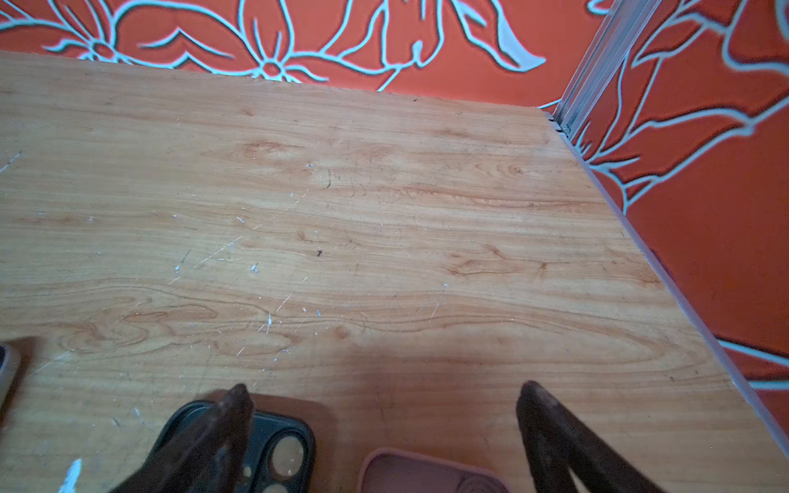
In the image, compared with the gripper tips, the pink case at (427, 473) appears lower.
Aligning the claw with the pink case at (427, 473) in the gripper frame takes 0.8 inches to the right and 2.7 inches down.
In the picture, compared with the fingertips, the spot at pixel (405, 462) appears lower.
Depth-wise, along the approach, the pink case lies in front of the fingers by 0.4 inches.
